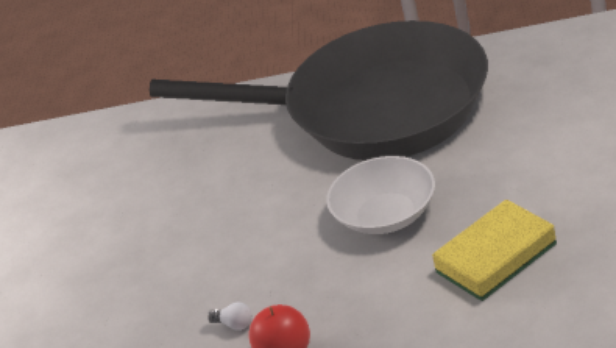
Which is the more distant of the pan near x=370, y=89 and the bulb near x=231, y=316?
pan
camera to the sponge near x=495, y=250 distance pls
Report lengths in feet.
4.6
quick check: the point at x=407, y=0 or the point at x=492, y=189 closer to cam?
point at x=492, y=189
